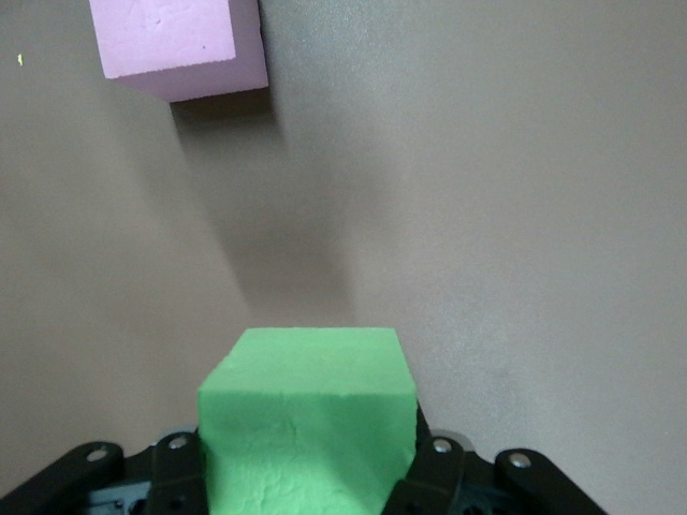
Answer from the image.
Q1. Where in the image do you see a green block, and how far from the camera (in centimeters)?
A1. (307, 418), 10.7 cm

